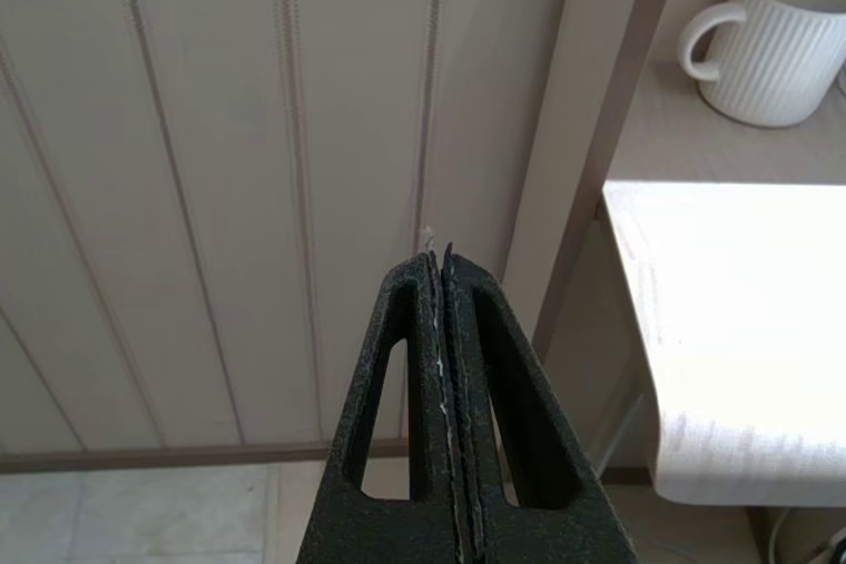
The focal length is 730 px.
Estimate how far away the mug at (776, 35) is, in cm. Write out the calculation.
True size ≈ 9.6 cm
Endpoints: (723, 3), (837, 72)
Size in pixels = √((837 − 723)² + (72 − 3)²) = 133 px
Distance from the camera = focal length × true size / size in pixels = 730 × 9.6 / 133 = 52.7 cm
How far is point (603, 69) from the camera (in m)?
0.455
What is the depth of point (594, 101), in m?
0.468
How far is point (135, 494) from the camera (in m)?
1.150
